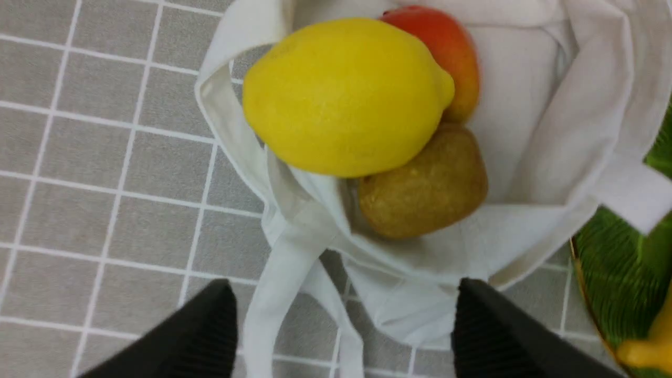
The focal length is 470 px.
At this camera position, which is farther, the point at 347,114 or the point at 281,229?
the point at 281,229

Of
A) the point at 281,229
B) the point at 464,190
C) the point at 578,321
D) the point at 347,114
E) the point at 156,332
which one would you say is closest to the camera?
the point at 156,332

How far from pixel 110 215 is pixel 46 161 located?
0.046m

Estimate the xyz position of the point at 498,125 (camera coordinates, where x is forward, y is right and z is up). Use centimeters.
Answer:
(26.5, 8.9, 3.9)

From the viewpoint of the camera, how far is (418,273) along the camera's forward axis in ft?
0.739

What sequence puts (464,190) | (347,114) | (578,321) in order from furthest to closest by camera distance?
(578,321) > (464,190) > (347,114)

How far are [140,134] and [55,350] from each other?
0.126 meters

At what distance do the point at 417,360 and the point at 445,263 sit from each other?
0.293 feet

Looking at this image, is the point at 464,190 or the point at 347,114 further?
the point at 464,190

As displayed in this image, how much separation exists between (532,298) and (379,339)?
3.98 inches

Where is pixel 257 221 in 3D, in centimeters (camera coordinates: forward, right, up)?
(28.0, -4.8, -1.6)

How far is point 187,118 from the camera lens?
0.280m

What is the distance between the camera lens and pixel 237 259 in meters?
0.276

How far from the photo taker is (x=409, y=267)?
0.225m

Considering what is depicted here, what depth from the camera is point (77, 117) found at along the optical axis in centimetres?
27.1

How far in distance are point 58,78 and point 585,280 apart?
0.329 m

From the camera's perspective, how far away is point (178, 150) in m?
0.277

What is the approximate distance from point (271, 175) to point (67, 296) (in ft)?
0.435

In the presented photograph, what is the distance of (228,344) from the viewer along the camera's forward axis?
0.354 ft

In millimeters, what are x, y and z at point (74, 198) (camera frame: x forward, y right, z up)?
(266, -147, -2)

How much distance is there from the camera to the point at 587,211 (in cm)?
21.6

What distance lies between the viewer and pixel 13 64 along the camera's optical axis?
0.269 metres

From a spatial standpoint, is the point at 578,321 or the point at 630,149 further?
the point at 578,321
